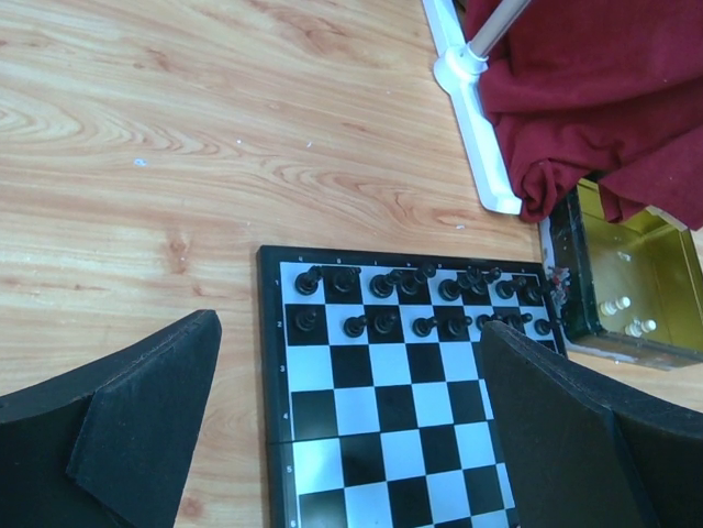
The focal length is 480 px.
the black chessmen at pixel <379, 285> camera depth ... 0.372 m
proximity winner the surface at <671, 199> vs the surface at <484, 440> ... The surface at <484, 440>
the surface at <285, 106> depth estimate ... 0.437 m
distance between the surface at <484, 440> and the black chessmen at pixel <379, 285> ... 0.144 m
